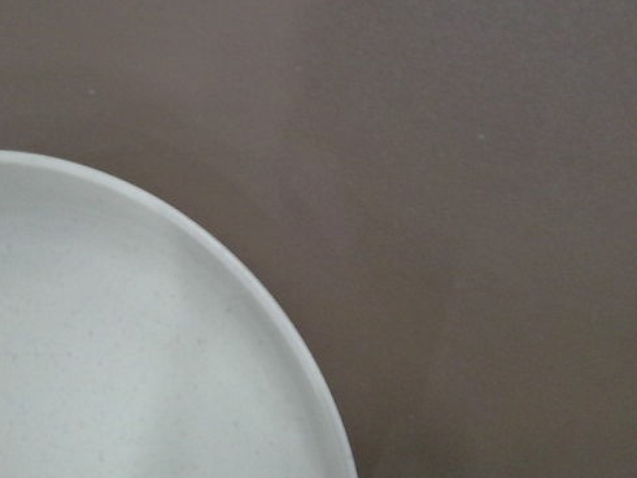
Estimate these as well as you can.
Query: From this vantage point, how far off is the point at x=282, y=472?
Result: Around 16.7 cm.
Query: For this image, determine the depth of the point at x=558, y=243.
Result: Around 15.4 cm.
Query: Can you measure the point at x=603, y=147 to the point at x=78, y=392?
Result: Around 16.0 cm.
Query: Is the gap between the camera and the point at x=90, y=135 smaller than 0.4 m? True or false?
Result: True.
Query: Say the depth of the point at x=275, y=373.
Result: Around 16.2 cm.
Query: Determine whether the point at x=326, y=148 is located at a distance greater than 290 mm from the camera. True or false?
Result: False.
